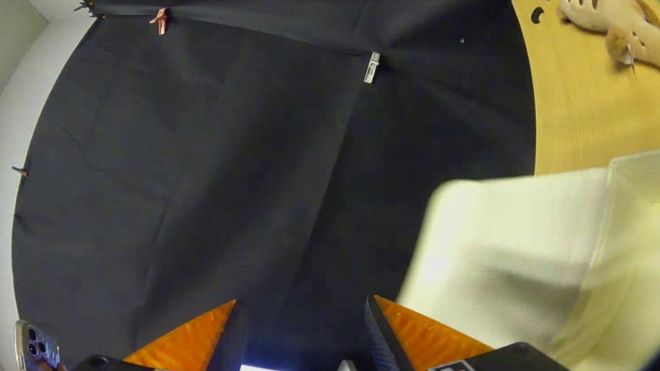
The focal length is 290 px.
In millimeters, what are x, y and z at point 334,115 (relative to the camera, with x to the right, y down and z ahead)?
(14, -210, 746)

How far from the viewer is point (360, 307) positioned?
26.95 inches

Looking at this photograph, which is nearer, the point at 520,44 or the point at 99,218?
the point at 520,44

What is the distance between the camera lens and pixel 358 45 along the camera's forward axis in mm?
747

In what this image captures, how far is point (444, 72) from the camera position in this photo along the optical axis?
0.726 meters

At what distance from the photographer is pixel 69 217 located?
2.149 ft

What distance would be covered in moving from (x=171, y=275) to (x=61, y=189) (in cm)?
53.1

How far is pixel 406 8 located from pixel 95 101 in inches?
40.36

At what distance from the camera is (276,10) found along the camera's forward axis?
2.347 feet

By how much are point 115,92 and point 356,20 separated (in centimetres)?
80.1

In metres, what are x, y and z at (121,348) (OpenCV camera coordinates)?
(-0.649, 0.607, 0.610)

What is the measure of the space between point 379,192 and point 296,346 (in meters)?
0.514

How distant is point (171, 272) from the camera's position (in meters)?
0.674

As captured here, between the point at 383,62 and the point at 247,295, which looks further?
the point at 383,62

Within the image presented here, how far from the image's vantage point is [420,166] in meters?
0.728

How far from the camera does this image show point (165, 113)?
2.398 feet

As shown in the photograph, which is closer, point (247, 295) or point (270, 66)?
point (247, 295)

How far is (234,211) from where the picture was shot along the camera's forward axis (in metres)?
0.708

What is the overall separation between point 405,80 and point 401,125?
0.511 ft

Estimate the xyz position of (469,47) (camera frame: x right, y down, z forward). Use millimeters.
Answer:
(393, -430, 657)

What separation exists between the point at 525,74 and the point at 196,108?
3.152ft
